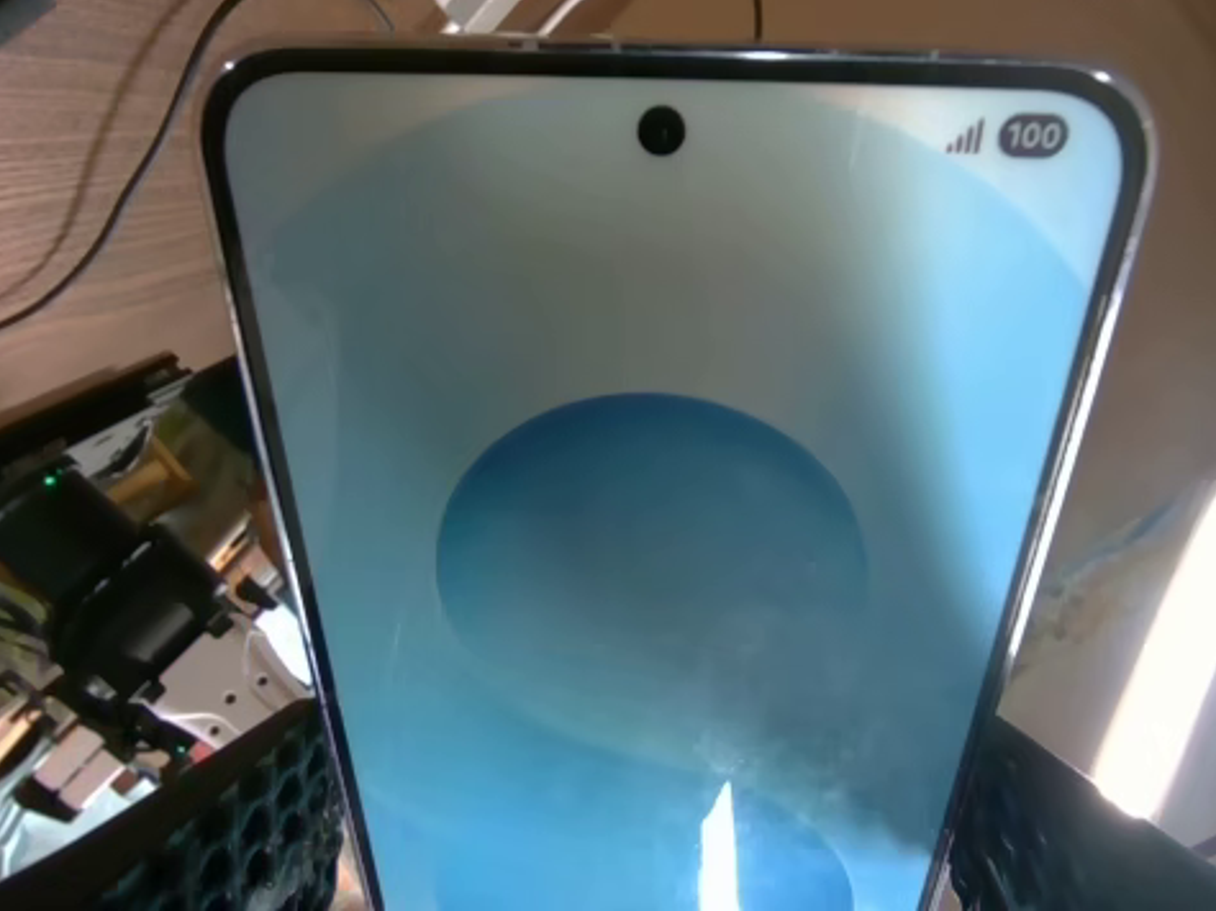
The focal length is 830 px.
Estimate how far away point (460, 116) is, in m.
0.067
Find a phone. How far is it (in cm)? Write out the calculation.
Position in the image: (678, 296)
Endpoints: (268, 476), (1063, 476)
Apparent size = 1063 − 268 = 795 px
Actual size ≈ 7.4 cm
Distance from the camera = focal length × actual size ÷ apparent size = 830 × 7.4 ÷ 795 = 7.7 cm
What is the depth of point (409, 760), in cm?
9.4
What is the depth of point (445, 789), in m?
0.096
